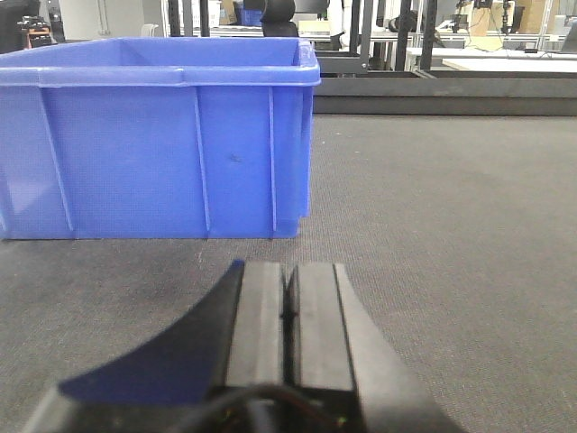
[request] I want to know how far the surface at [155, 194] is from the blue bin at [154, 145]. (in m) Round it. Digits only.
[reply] 0.05
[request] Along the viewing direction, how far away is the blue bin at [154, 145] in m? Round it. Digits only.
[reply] 0.40
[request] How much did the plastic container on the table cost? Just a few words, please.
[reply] Can't tell from the photo.
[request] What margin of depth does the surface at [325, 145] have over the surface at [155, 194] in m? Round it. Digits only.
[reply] 0.34
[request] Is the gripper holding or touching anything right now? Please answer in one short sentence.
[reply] No, the gripper doesn't appear to be holding any object.
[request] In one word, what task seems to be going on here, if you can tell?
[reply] Unclear
